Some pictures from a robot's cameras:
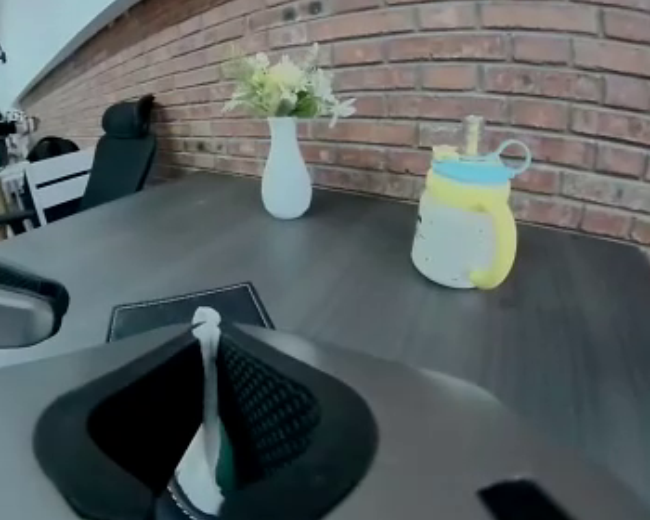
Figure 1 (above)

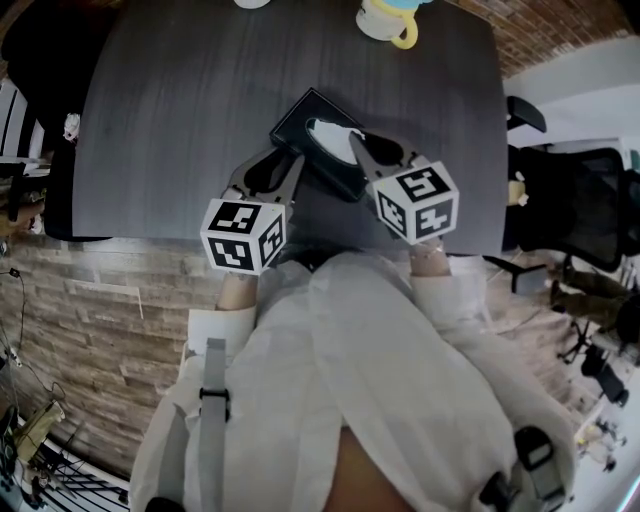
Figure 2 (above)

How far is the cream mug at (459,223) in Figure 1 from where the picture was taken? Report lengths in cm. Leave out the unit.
35.9
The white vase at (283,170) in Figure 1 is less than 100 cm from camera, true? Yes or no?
yes
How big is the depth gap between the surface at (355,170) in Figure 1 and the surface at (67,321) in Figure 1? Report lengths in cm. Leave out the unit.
40.0
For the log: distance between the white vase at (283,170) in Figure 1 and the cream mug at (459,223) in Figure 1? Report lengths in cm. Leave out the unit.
32.6
